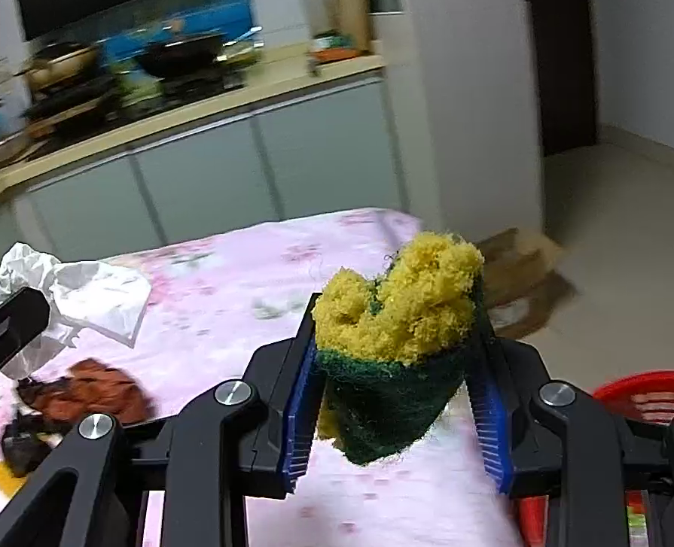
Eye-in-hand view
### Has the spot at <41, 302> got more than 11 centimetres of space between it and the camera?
Yes.

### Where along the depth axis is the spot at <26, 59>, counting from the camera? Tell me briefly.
Approximately 136.1 centimetres.

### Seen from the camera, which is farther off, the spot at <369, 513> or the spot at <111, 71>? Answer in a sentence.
The spot at <111, 71> is more distant.

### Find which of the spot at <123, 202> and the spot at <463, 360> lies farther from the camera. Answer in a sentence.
It would be the spot at <123, 202>.

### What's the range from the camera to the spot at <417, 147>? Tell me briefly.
Looks like 117.0 centimetres.

